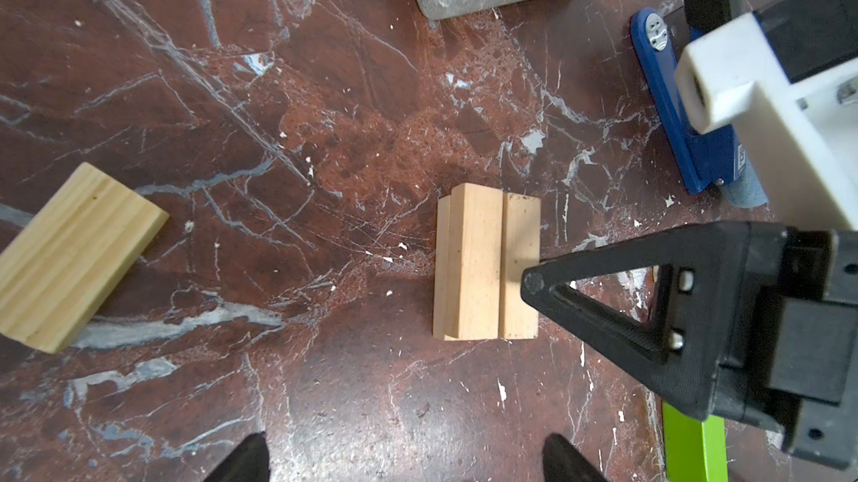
Prompt: For the grooved pale block located at x=470, y=283 to have a larger x coordinate than the lime green block located at x=695, y=450, which way must the x-axis increase across the image: left or right?
Response: left

Prompt: Suppose a sound pulse were emitted from the camera. Which would it hit later, the lime green block located at x=695, y=450 or the grooved pale block located at x=470, y=283?
Response: the lime green block

Prompt: If the image were mirrored left to right before planning, on which side, left or right, would the lime green block located at x=695, y=450 appear?
Response: left

Prompt: If only the left half of the picture were blacked out, would the pale wood block located at x=36, y=295 be mostly blacked out too?
Response: yes

Prompt: Exchanging the pale wood block located at x=36, y=295 with the grooved pale block located at x=470, y=283, does the pale wood block located at x=36, y=295 travel toward the image's left or right side?
Response: right

Prompt: A time-of-flight sensor at the camera times light round trips. Which gives the longer round trip: the lime green block located at x=695, y=450 or the grooved pale block located at x=470, y=283?
Response: the lime green block

